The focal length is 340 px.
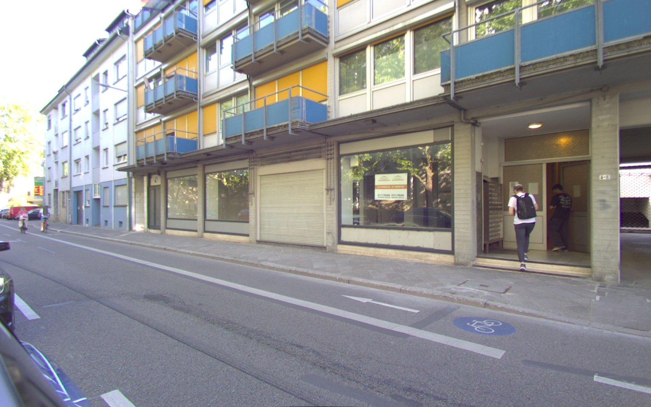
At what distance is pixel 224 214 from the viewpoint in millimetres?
21135

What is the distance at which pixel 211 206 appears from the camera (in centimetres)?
1601

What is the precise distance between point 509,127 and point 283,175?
713 cm

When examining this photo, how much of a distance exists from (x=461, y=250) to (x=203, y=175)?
12.0 metres

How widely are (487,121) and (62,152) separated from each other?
129ft

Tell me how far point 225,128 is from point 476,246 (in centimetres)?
885

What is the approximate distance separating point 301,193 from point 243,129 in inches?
111

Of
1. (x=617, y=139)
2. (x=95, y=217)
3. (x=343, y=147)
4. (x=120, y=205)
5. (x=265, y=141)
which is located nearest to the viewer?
(x=617, y=139)

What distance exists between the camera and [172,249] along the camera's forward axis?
1279 centimetres

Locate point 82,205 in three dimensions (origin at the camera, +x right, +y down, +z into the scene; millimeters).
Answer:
(-21124, 215, 30028)

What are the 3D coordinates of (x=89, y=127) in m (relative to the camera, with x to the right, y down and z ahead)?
(-18.93, -5.99, 27.70)

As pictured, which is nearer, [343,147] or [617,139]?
[617,139]

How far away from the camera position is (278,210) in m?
12.3

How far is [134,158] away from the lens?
830 inches

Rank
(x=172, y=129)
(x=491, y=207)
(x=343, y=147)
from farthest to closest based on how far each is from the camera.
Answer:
(x=172, y=129), (x=343, y=147), (x=491, y=207)

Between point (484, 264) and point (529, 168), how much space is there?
3273 mm

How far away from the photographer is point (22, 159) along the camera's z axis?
76281mm

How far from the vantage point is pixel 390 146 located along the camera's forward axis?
9.25 m

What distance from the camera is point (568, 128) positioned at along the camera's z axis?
28.2ft

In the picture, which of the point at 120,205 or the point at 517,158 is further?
the point at 120,205

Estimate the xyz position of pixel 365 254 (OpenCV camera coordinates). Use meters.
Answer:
(1.30, 1.47, 9.76)

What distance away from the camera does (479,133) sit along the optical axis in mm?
8016

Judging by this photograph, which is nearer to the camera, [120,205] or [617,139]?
[617,139]
